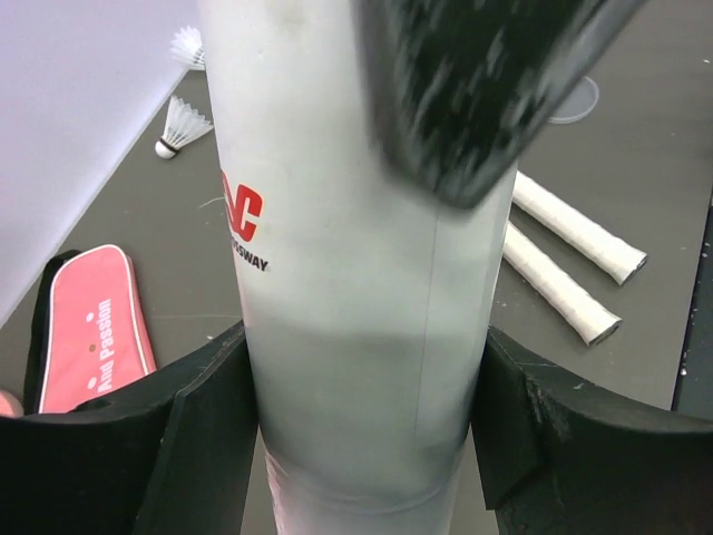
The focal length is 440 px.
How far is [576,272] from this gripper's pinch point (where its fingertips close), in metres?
0.29

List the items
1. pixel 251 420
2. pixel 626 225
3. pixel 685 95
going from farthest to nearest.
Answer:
pixel 685 95
pixel 626 225
pixel 251 420

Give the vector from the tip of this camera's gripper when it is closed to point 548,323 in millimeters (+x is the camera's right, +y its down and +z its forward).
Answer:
(155, 27, 214)

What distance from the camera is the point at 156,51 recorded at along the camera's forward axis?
67.3 cm

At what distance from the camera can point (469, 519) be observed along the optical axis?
32.0 cm

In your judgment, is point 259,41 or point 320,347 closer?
point 259,41

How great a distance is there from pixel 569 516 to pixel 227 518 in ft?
0.25

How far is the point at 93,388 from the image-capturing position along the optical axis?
0.44 meters

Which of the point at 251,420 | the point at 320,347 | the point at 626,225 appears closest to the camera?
the point at 320,347

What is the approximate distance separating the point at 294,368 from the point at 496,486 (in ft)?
0.19

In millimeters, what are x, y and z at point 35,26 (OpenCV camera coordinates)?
(-405, -299, 534)

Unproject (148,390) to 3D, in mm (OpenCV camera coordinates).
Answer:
(-41, 24, 83)

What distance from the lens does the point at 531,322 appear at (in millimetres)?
368

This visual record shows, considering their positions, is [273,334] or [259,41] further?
[273,334]

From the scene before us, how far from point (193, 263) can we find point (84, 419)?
0.47m

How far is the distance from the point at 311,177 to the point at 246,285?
3.3 cm

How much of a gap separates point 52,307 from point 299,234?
554 millimetres

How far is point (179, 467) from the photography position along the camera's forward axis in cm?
7.8

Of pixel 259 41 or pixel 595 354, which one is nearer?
pixel 259 41

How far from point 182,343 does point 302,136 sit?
443 mm

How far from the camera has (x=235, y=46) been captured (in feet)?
0.21

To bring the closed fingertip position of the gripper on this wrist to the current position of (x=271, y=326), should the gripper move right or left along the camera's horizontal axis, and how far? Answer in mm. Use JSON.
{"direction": "left", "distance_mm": 20}

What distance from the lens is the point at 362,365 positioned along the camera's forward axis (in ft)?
0.28

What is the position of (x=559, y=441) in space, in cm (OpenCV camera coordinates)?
(3.2, 2.8, 7.0)

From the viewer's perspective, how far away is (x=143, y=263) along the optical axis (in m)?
0.53

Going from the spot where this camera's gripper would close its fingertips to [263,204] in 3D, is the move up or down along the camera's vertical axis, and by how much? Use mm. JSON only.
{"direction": "up", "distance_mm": 30}

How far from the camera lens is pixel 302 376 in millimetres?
92
